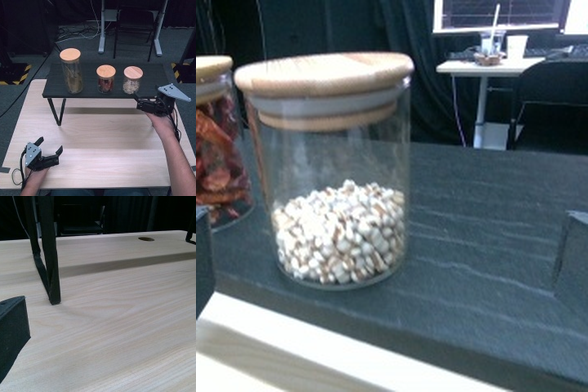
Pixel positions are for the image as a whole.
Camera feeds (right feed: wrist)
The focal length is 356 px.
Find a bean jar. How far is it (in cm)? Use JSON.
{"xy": [333, 167], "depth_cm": 12.6}
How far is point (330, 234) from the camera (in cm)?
13.7
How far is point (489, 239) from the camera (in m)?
0.172
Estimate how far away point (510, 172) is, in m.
0.240
